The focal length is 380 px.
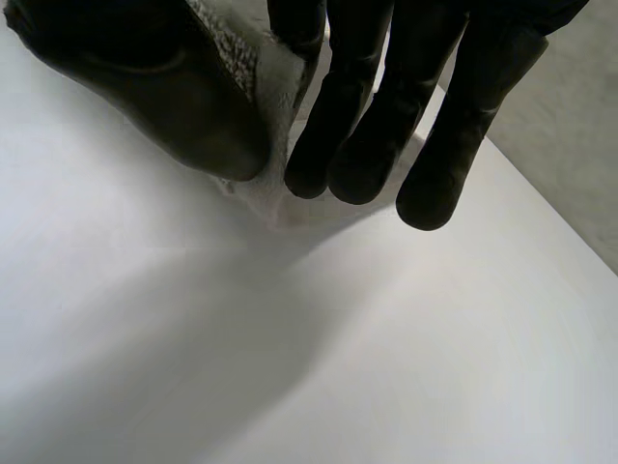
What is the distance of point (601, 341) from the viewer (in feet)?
1.313

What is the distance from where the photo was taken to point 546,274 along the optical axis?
0.433 meters

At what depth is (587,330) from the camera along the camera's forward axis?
1.317 feet

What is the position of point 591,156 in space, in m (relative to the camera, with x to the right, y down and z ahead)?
(0.408, -0.104, 0.538)

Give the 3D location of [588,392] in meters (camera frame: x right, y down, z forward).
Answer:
(0.254, 0.147, 0.338)

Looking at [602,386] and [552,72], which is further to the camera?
[552,72]

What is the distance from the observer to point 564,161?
0.561 meters

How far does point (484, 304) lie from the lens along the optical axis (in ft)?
1.124

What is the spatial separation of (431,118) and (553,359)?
0.349 m

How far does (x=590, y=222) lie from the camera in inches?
22.12

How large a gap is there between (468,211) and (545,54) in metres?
0.290

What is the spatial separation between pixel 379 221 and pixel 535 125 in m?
0.386

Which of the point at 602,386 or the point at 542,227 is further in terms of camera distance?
the point at 542,227

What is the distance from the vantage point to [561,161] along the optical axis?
0.564m

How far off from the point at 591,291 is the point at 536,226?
10.0 cm

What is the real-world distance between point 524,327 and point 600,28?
0.424 m

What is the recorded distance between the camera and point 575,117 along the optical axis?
1.762ft

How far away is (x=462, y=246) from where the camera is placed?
39.2 centimetres

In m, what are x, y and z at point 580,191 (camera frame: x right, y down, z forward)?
(0.408, -0.055, 0.559)

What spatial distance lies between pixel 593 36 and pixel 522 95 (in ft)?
0.338

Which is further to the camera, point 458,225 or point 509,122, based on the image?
point 509,122
